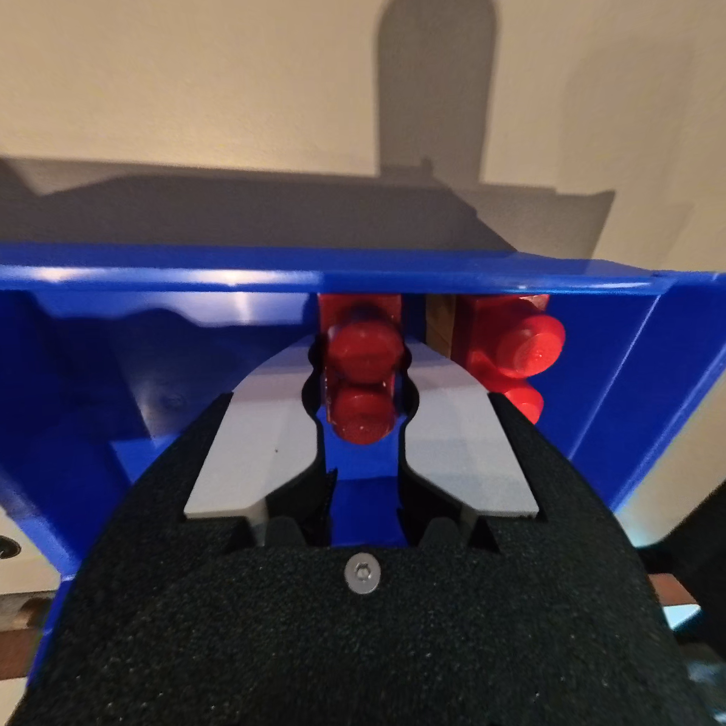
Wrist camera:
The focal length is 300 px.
Estimate how far from the lens the spot at x=663, y=23 is. Tell me briefly. Around 13.2 centimetres.
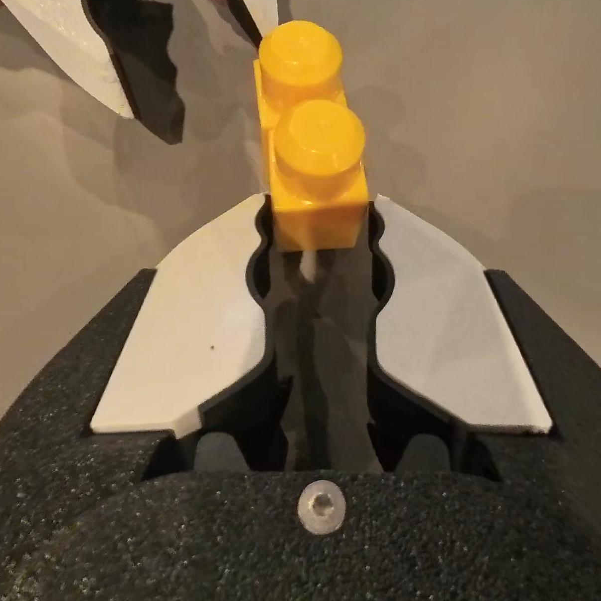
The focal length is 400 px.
Estimate how far from the lens the spot at x=52, y=396 is. Tell me briefly. Around 7.1 centimetres.
